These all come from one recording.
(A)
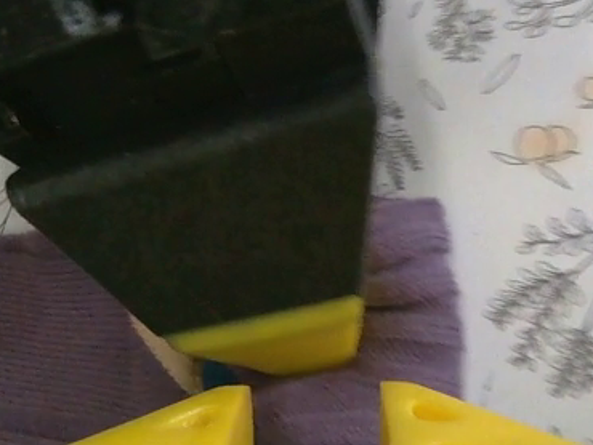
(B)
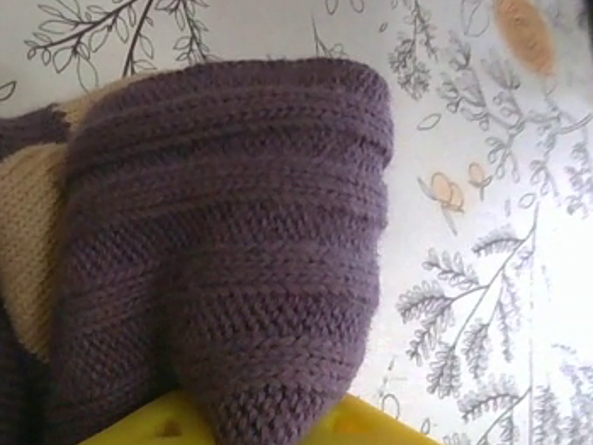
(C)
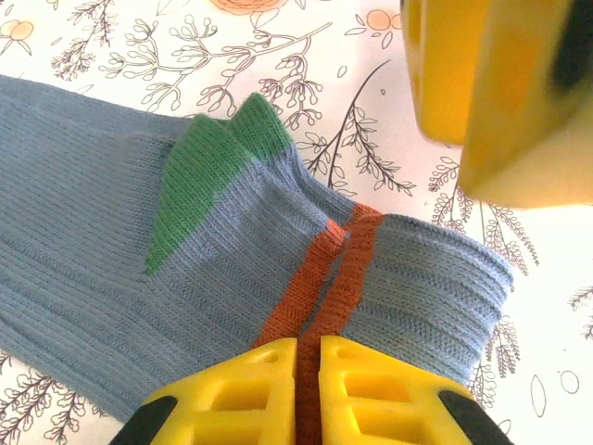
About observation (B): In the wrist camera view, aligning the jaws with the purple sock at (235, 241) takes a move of 0.1 inches to the left and 1.2 inches up.
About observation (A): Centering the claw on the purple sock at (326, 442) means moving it 0.1 inches to the right and 1.0 inches down.
